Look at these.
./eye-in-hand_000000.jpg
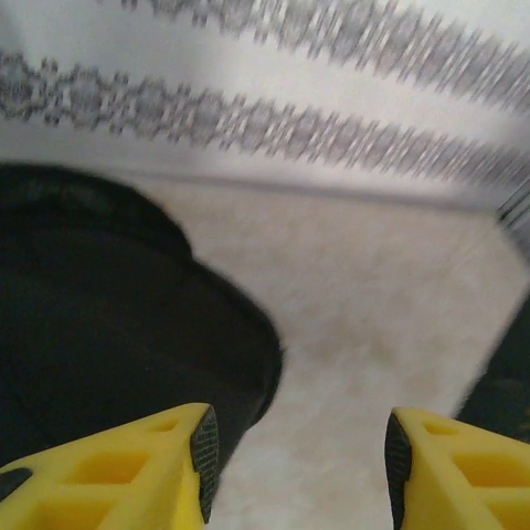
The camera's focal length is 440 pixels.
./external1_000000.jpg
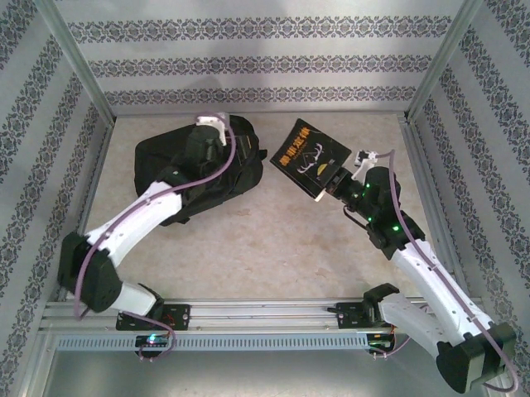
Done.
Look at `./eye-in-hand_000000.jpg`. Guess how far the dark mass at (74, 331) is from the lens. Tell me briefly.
Looks like 23.6 centimetres.
